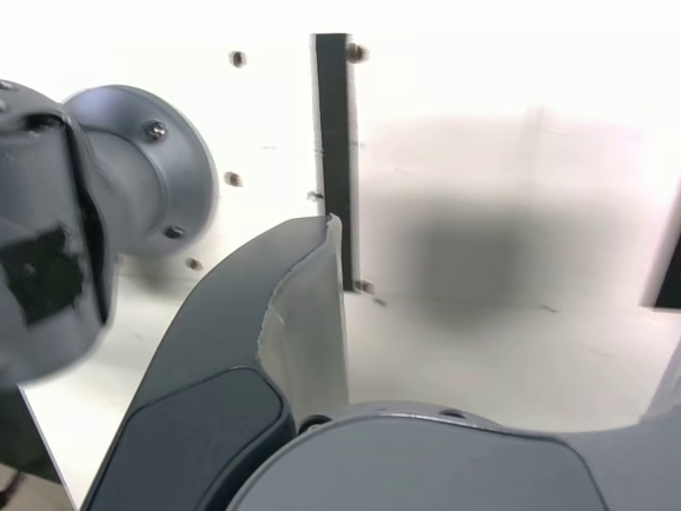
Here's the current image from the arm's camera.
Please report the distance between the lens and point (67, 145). Point (67, 145) lies at roughly 18.4 centimetres from the camera.
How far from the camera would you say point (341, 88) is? Seen from the camera, point (341, 88) lies at a depth of 24.1 centimetres.
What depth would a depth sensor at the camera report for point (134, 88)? Looking through the camera, point (134, 88) is about 25.7 centimetres away.
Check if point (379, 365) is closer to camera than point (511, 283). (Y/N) N.
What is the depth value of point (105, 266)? The camera is separated from point (105, 266) by 22.0 centimetres.
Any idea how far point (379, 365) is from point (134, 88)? Taking depth into account, point (379, 365) and point (134, 88) are 23.2 centimetres apart.
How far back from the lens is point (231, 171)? In camera coordinates, point (231, 171) has a depth of 27.2 centimetres.
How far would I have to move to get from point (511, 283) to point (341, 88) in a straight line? Straight-line distance, point (511, 283) to point (341, 88): 14.9 centimetres.
